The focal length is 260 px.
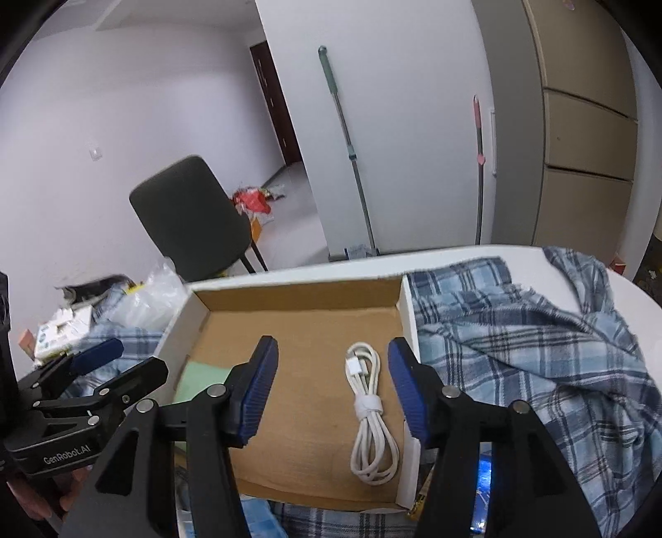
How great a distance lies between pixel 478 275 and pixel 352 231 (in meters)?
1.153

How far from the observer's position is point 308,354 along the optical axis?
22.4 cm

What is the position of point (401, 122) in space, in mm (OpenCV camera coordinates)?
(316, -680, 943)

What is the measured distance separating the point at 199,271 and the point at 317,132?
2.706 ft

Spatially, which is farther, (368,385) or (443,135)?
(443,135)

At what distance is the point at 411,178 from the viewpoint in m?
1.108

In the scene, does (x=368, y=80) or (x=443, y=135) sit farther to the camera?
(x=443, y=135)

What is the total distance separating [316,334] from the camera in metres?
0.238

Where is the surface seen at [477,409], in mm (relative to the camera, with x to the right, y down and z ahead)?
(49, 44, 66)

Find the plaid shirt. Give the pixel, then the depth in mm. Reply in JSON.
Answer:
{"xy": [516, 352], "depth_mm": 160}

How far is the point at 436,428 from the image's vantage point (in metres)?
0.064

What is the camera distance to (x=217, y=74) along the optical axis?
2.027m

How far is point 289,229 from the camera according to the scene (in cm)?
210.4

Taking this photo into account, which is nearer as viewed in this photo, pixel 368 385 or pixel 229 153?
pixel 368 385

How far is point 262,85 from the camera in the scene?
295.6 centimetres

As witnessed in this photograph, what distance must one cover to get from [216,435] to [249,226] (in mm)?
1245

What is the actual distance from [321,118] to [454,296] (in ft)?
3.529

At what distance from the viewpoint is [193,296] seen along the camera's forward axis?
269 millimetres
